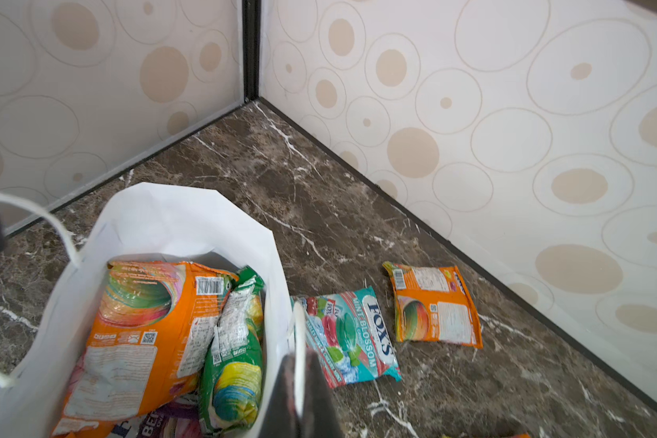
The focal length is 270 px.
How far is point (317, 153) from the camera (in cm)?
63.0
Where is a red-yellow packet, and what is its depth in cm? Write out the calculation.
Position in the image: (436, 314)
Endpoints: (430, 341), (435, 267)
Apparent size = √((435 - 430)² + (341 - 267)²) = 74 px
Actual size ≈ 12.2 cm
Distance from the camera = focal length × actual size / apparent size = 270 × 12.2 / 74 = 44.5 cm
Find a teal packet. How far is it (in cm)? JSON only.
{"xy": [346, 332], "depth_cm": 40.2}
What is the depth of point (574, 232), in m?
0.429
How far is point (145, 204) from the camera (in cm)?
19.7
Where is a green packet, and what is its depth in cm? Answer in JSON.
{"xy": [233, 369], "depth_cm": 22.3}
